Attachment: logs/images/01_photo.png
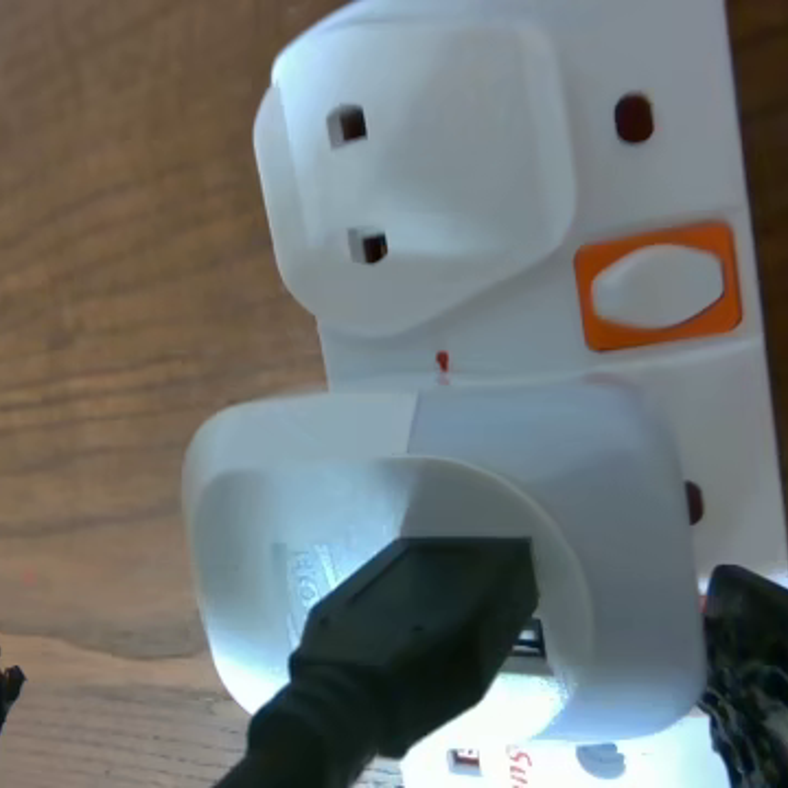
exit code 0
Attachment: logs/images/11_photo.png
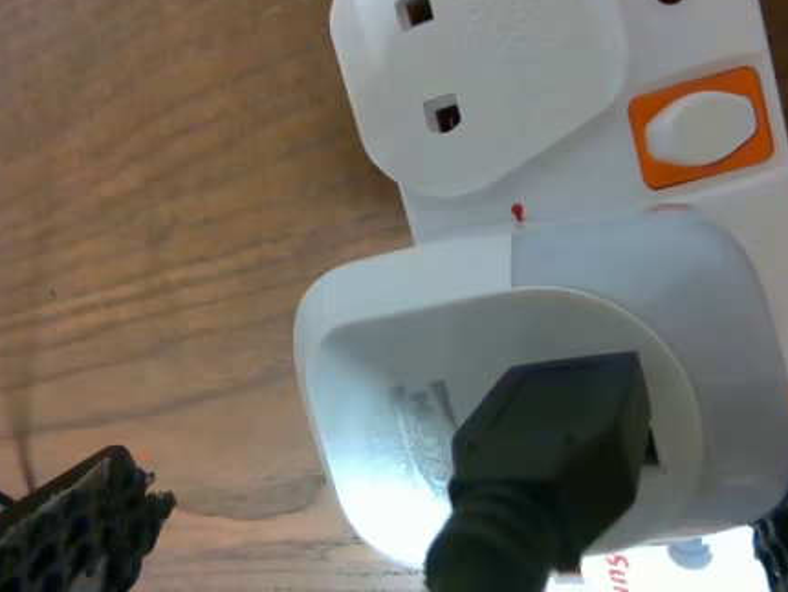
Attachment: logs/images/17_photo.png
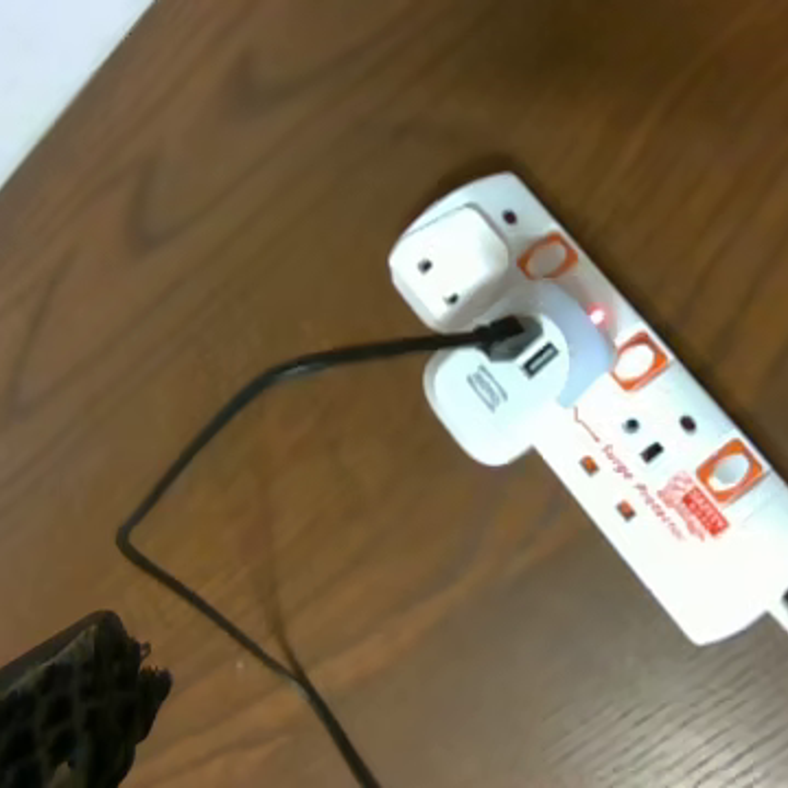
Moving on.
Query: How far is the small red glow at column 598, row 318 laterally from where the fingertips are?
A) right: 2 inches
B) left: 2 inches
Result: A
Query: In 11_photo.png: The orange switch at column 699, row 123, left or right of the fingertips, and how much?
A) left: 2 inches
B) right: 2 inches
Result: B
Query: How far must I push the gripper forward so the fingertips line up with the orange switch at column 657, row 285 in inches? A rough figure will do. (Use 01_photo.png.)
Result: 1 inch.
